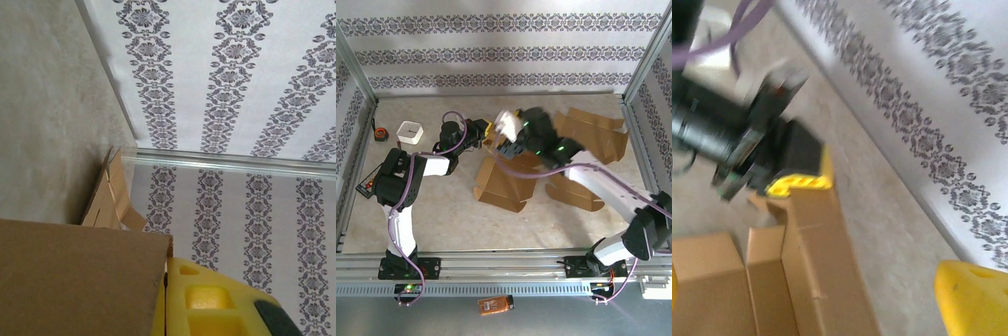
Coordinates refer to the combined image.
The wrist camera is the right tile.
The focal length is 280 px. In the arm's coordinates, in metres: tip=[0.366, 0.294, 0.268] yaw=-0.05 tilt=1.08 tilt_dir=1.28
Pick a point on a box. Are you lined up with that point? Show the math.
Box: at (720, 279)
Going straight down, the gripper lands at: (703, 325)
Error right in the picture ≈ 0.011 m
Error up in the picture ≈ 0.048 m
Picture right, in the arm's axes = (cos(yaw), sin(yaw)) = (cos(-0.05), sin(-0.05)) = (0.999, -0.050)
Picture up, in the arm's axes = (-sin(yaw), cos(yaw)) = (0.050, 0.999)
Move = error right * picture right + error up * picture up = 0.011 * (0.999, -0.050) + 0.048 * (0.050, 0.999) = (0.013, 0.047) m
Target = tip + move = (0.366, 0.294) + (0.013, 0.047) = (0.379, 0.341) m
Length of the move = sqrt(0.013^2 + 0.047^2) = 0.049 m
Lined up (within 0.02 m)? 0.049 >= 0.02, so no
